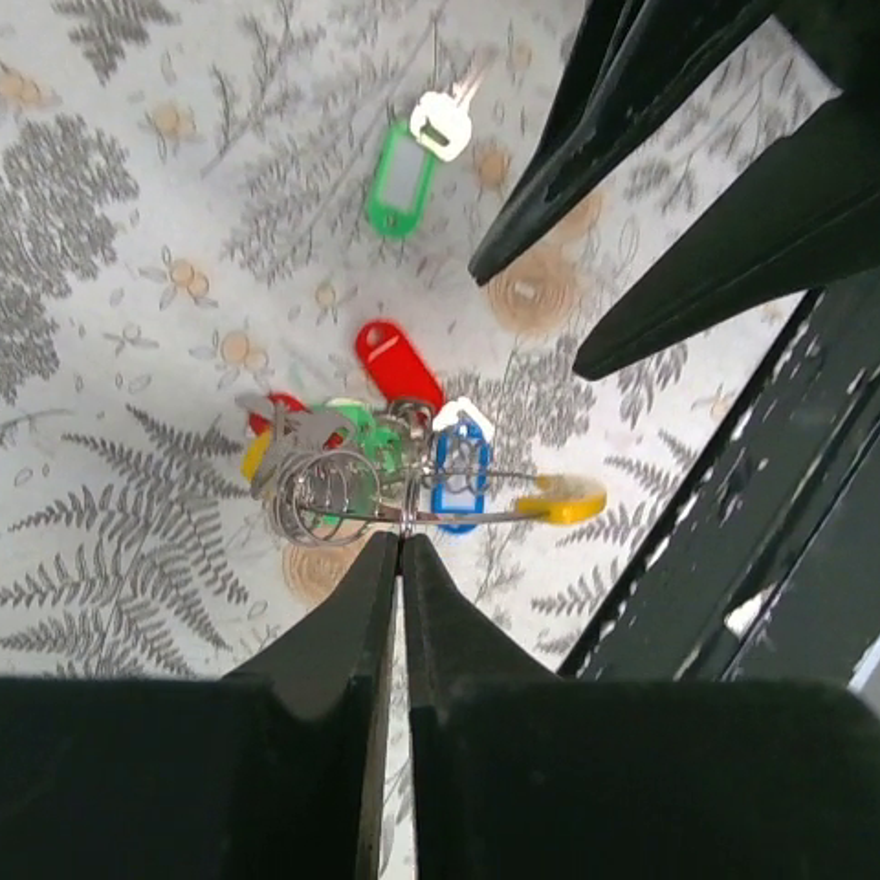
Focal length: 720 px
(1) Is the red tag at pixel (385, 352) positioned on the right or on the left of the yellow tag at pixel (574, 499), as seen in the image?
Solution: left
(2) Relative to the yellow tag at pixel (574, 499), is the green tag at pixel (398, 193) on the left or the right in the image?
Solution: left
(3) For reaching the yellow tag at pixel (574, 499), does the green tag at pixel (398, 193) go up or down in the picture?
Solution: down
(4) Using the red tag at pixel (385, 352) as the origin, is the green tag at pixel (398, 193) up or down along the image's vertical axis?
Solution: up
